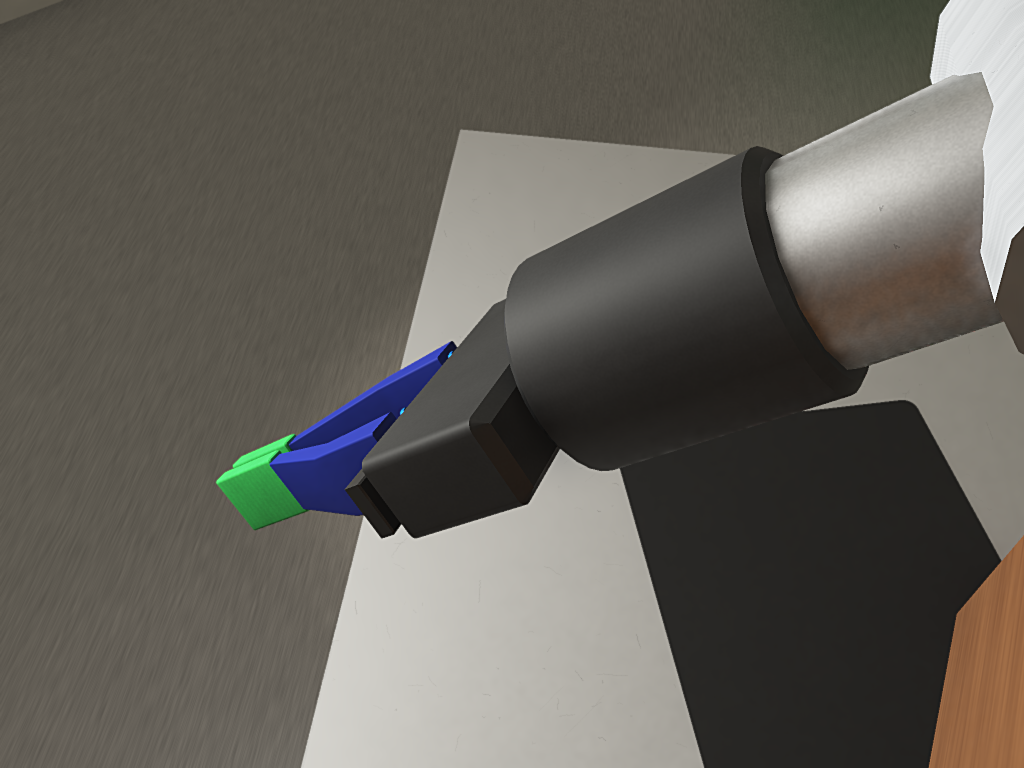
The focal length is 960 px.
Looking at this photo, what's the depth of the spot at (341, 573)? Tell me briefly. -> Around 153.3 cm.
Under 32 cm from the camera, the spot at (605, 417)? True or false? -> True
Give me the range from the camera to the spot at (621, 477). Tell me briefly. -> 70.2 cm or so.
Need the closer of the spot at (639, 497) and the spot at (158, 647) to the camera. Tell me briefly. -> The spot at (639, 497), by the look of it.
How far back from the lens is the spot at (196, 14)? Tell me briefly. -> Approximately 259.8 cm.
